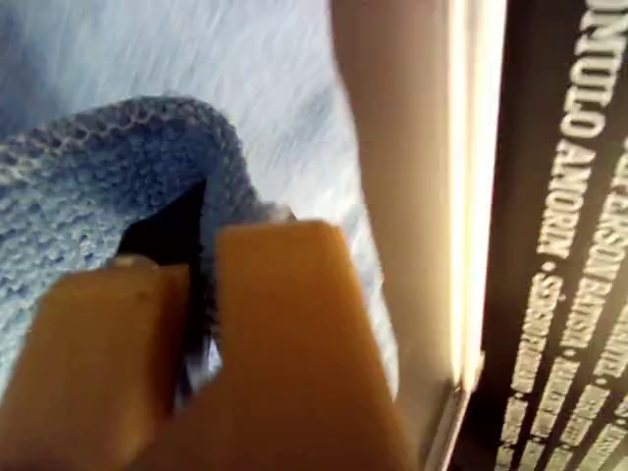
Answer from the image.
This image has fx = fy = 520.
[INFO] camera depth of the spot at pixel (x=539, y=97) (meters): 0.383
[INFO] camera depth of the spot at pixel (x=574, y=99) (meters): 0.371
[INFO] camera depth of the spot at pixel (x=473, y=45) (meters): 0.287
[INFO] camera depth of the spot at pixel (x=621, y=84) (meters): 0.348
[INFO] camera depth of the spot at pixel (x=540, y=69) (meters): 0.365
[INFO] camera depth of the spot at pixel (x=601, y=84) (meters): 0.354
